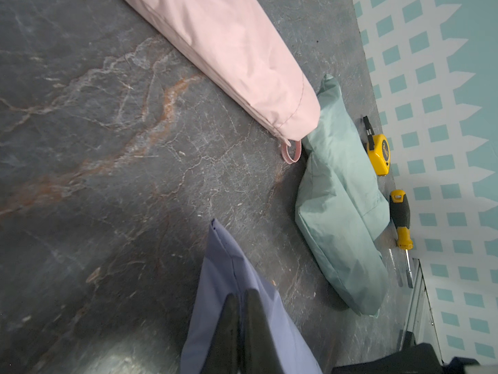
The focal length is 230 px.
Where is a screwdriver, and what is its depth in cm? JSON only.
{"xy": [398, 203], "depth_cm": 44.1}
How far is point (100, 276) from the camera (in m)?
0.10
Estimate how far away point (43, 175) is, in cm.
9.6
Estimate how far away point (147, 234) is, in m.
0.12
